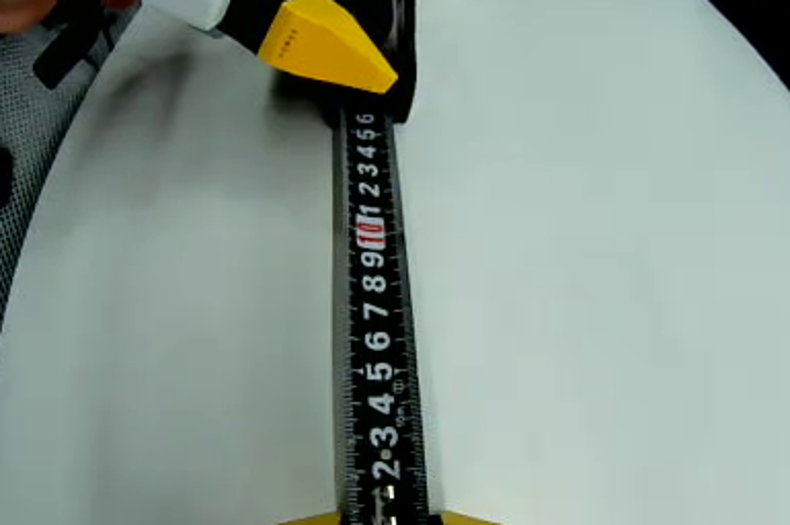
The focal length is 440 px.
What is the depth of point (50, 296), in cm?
15.8
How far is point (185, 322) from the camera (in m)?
0.15
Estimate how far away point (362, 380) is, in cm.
12.0
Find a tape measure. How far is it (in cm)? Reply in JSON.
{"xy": [382, 454], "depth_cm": 11.2}
